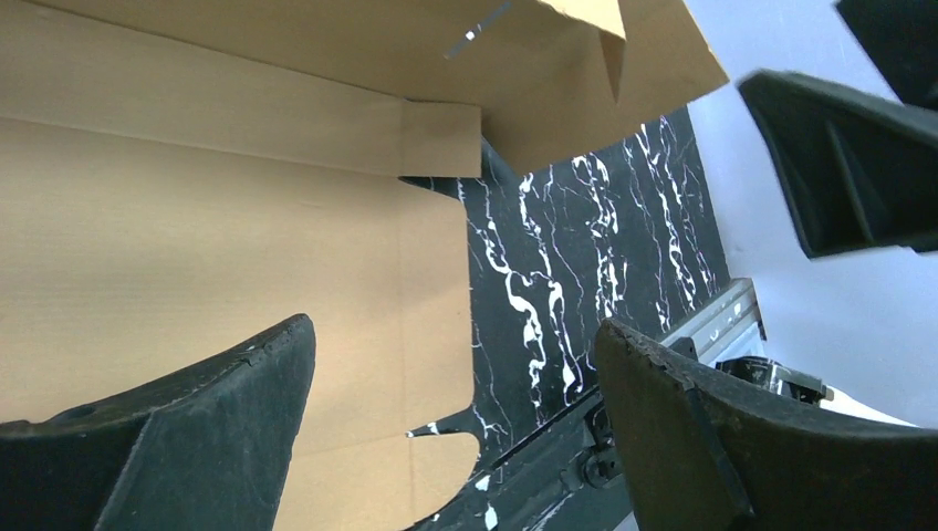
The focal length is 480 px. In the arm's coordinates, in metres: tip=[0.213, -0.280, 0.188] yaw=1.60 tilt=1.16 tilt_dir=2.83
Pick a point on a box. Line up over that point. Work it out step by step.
Box: pixel (216, 124)
Where the gripper would land: (277, 336)
Error right in the image ≈ -0.045 m
Error up in the image ≈ 0.120 m
Image right, in the arm's axes = (cos(yaw), sin(yaw)) = (cos(1.60), sin(1.60)) = (-0.029, 1.000)
Image up, in the arm's axes = (-sin(yaw), cos(yaw)) = (-1.000, -0.029)
Move = error right × image right + error up × image up = -0.045 × (-0.029, 1.000) + 0.120 × (-1.000, -0.029) = (-0.119, -0.048) m
Target = tip + move = (0.213, -0.280) + (-0.119, -0.048) = (0.094, -0.328) m
Distance to move = √((-0.119)² + (-0.048)²) = 0.128 m
Already lined up (within 0.02 m)? 0.128 ≥ 0.02, so no
